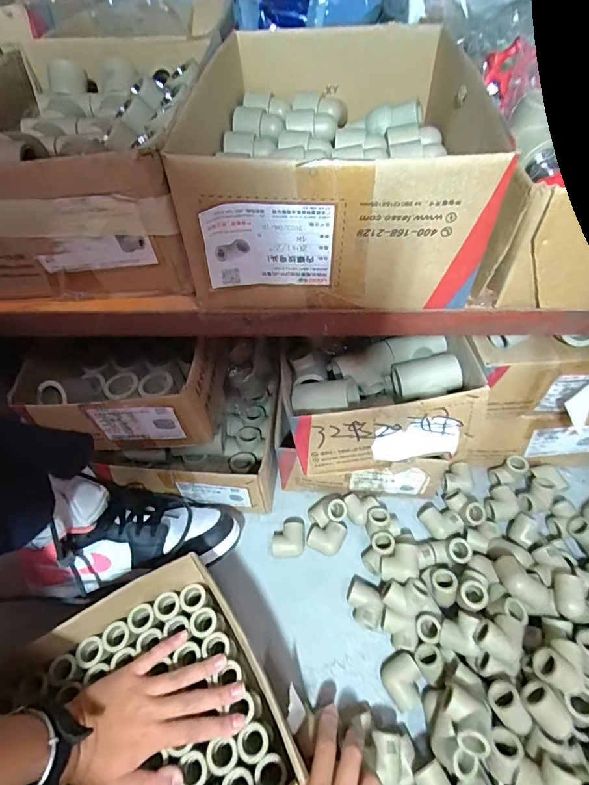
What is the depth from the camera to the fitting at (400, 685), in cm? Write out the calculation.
Opposite edges: (400, 651), (401, 712)
Real span parallel to the image plane ≈ 6.6 cm
Apparent span = √((401 - 400)² + (712 - 651)²) = 61 px
Focal length ≈ 420 px
Depth = focal length · real span / apparent span = 420 · 6.6 / 61 = 45.4 cm
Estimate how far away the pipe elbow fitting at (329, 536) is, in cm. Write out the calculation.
Opposite edges: (306, 536), (346, 536)
Real span parallel to the image plane ≈ 5.2 cm
Apparent span = 346 - 306 = 40 px
Depth = focal length · real span / apparent span = 420 · 5.2 / 40 = 54.6 cm
